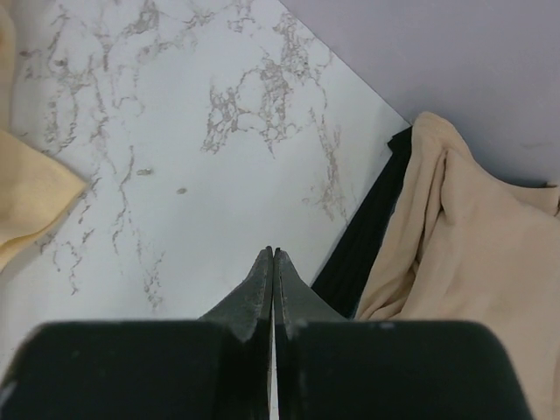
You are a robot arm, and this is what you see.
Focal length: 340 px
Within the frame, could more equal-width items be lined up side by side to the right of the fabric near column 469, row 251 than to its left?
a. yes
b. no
b.

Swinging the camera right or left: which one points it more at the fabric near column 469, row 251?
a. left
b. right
b.

